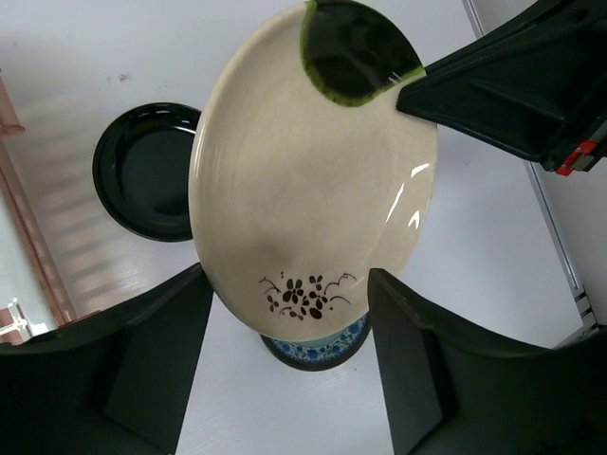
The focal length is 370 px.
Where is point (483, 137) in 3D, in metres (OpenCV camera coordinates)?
(0.095, -0.049, 0.196)

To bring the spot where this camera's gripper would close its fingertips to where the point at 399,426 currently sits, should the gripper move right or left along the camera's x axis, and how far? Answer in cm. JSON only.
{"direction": "right", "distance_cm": 3.1}

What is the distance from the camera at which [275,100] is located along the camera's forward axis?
6.00 inches

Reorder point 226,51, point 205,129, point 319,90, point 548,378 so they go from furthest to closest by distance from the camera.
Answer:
1. point 226,51
2. point 319,90
3. point 205,129
4. point 548,378

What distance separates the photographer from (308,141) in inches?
6.79

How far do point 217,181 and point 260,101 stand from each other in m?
0.04

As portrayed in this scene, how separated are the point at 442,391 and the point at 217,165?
0.10 metres

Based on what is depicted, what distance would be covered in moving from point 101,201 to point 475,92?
0.34 metres

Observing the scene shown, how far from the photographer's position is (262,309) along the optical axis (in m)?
0.16

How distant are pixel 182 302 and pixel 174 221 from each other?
299 mm

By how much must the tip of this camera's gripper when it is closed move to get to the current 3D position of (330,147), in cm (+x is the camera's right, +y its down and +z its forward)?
(1.9, -5.7, 3.2)

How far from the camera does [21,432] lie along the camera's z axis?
55 millimetres

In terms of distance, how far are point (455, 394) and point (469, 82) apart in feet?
0.55

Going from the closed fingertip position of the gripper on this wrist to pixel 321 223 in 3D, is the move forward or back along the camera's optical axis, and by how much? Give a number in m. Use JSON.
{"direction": "forward", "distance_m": 0.041}

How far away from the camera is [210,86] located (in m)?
0.43

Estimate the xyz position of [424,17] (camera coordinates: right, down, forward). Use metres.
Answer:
(0.182, -0.321, 0.555)

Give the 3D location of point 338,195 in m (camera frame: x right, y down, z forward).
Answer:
(0.018, -0.018, 0.193)

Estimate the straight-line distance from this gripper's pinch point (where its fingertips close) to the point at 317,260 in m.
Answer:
0.04

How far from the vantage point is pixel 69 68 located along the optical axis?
1.263ft

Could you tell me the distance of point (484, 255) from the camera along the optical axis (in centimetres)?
54.7

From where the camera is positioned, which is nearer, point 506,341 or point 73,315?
point 506,341

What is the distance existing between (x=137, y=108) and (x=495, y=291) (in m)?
0.53

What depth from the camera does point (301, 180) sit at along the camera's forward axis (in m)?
0.18

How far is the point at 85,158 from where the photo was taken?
382mm

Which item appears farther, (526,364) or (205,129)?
(205,129)

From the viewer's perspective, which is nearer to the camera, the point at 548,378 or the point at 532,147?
the point at 548,378

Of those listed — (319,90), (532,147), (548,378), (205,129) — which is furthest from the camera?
(532,147)
